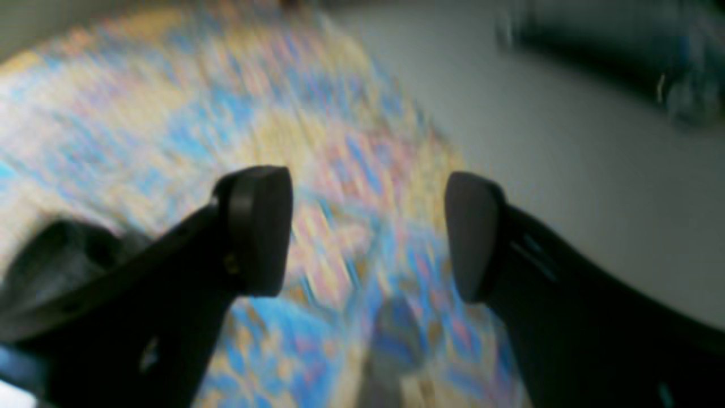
In this image, the depth of pixel <360, 372> is roughly 173mm.
Weighing pixel <527, 256> against pixel <271, 88> for camera distance, the nearer is pixel <527, 256>.
Comparing how far pixel <209, 177> and pixel <521, 321> are from the camera, the farther is pixel <209, 177>.
Seen from the camera, pixel <1, 241> lies at a depth of 251mm.
The segment joining pixel <527, 256> and pixel <218, 130> has a length of 327mm.
From where the picture was taken, pixel <218, 130> is about 323mm away.
